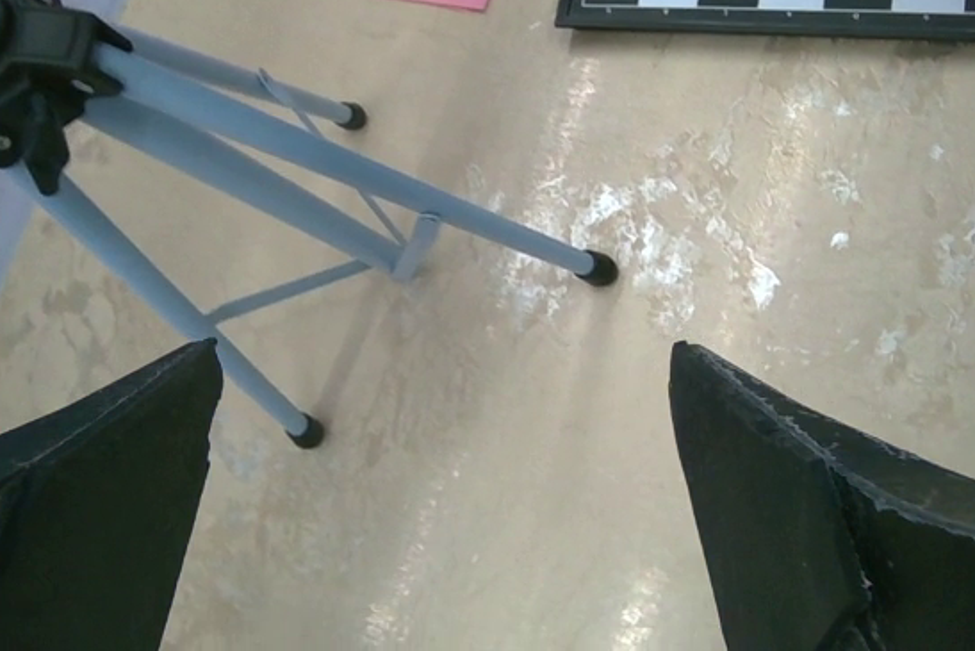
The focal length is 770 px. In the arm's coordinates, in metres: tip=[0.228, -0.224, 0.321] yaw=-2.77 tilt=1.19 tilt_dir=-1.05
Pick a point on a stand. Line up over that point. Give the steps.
Stand: at (40, 66)
Where the gripper would land: (658, 442)
Offset right in the image: about -0.123 m
Offset up in the image: about 0.087 m
Image right, in the arm's axes = (cos(yaw), sin(yaw)) = (cos(-2.77), sin(-2.77)) = (-0.932, -0.363)
Image up, in the arm's axes = (-sin(yaw), cos(yaw)) = (0.363, -0.932)
Move = offset right * image right + offset up * image up = -0.123 * (-0.932, -0.363) + 0.087 * (0.363, -0.932) = (0.146, -0.036) m
Target = tip + move = (0.228, -0.224) + (0.146, -0.036) = (0.374, -0.260) m
Distance to move = sqrt(0.146^2 + (-0.036)^2) = 0.150 m
Lined up to begin with (within 0.02 m)? 0.150 >= 0.02, so no
